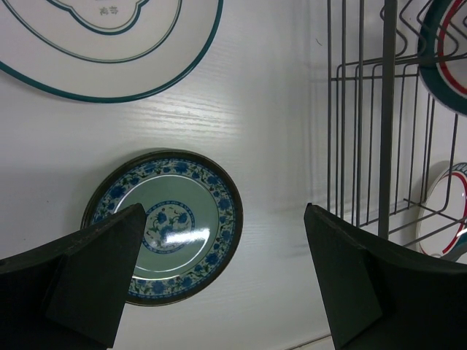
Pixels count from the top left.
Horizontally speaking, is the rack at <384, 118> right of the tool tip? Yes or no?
yes
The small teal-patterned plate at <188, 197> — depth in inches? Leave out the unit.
11
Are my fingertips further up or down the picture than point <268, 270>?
up
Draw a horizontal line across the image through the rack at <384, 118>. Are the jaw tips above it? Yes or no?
no
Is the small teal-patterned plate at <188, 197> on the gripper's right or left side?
left
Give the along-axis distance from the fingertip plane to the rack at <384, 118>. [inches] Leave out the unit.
4
